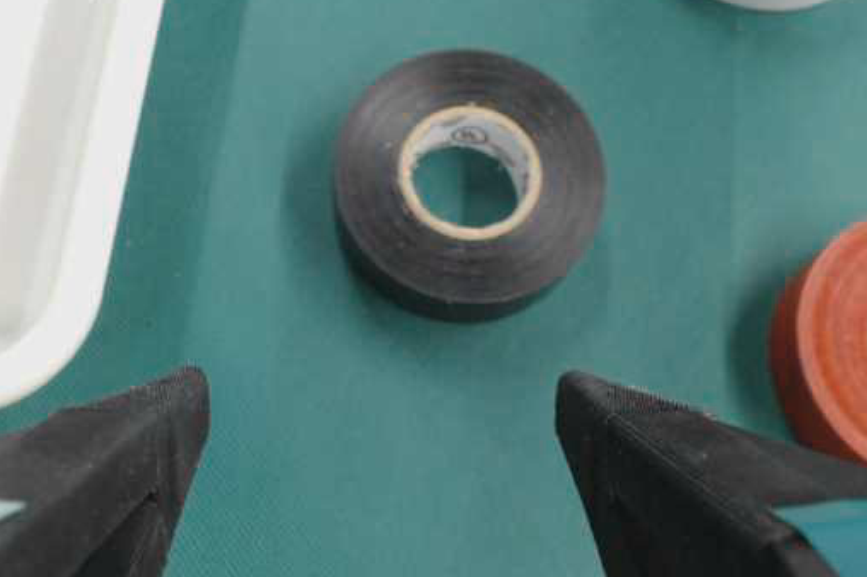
Q: Please check if the black tape roll's width goes beyond 17 cm. Answer yes or no.
A: No
Q: How far from the camera would you say the black tape roll is? Tell me briefly.
A: It's roughly 28.2 cm from the lens.
